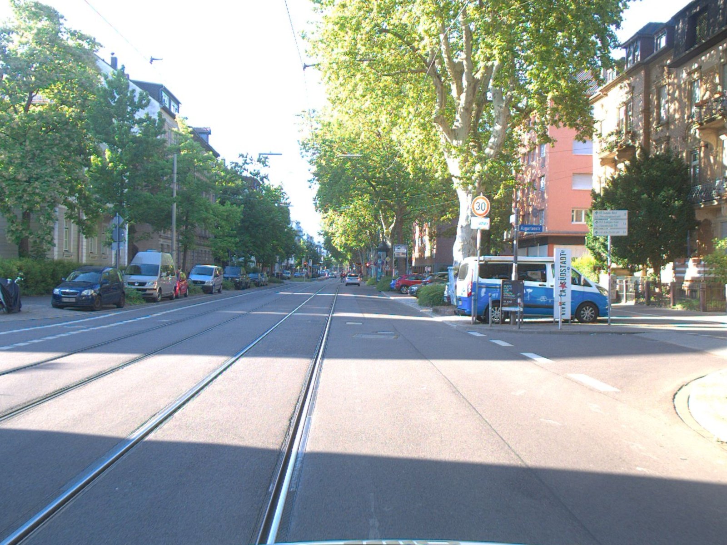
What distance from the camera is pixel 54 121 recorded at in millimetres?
35225

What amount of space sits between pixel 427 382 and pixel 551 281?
14032 mm

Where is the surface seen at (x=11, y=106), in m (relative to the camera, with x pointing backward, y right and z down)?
(-37.51, -18.05, -8.13)

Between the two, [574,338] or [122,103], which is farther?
[122,103]

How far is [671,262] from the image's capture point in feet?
128

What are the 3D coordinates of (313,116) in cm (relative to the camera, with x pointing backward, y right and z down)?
(-6716, -459, -1365)

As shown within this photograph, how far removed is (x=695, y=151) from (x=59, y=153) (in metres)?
31.2

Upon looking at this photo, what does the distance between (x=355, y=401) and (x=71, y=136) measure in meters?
31.0

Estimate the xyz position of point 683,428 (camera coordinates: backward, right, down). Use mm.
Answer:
(-7377, 3213, 1495)

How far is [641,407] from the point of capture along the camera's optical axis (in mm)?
8481

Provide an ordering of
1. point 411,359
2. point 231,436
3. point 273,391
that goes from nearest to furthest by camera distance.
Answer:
point 231,436
point 273,391
point 411,359

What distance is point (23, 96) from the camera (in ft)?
113

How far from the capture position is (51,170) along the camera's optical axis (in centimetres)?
3408

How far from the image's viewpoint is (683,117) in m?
37.8

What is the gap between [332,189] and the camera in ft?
209

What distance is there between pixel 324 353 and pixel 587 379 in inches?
203

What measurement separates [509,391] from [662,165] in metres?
29.9

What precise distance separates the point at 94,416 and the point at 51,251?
3589cm

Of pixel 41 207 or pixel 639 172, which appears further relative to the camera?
pixel 639 172

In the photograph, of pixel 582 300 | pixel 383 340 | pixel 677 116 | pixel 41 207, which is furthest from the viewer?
pixel 677 116

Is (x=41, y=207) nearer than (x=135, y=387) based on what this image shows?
No

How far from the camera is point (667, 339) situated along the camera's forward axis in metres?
16.8

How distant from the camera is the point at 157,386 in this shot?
9.62m
